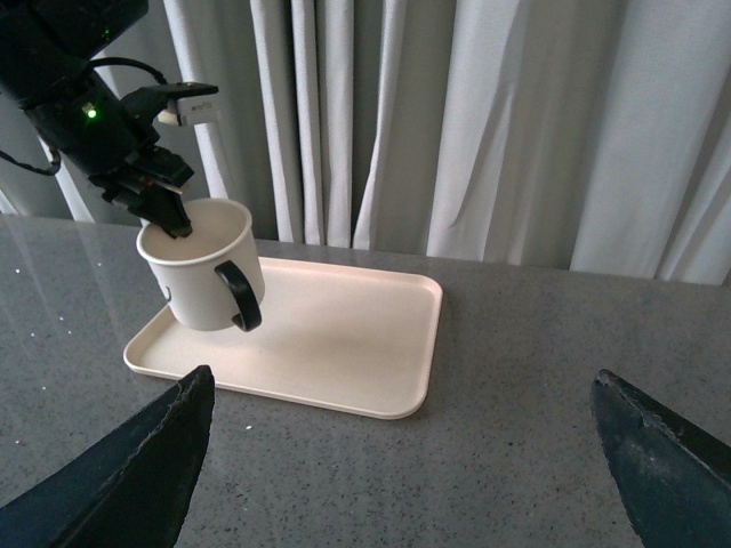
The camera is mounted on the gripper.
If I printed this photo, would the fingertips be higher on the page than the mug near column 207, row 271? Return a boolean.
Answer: false
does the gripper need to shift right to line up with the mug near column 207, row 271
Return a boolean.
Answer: false
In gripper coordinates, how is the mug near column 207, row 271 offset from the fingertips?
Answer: 136 millimeters to the left; 107 millimeters down; 242 millimeters forward
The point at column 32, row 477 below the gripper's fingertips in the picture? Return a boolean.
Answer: true
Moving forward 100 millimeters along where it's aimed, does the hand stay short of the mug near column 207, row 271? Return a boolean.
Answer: true
